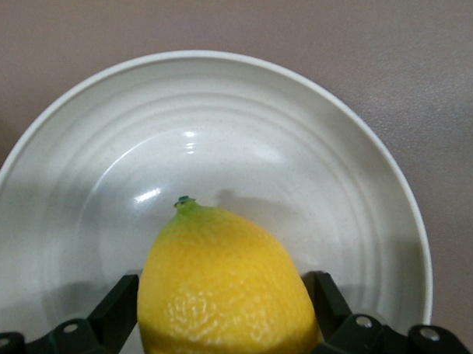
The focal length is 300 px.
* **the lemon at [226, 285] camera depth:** 9.4 cm
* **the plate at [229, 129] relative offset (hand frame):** right by 0.2 cm; up by 8.0 cm; back by 1.5 cm
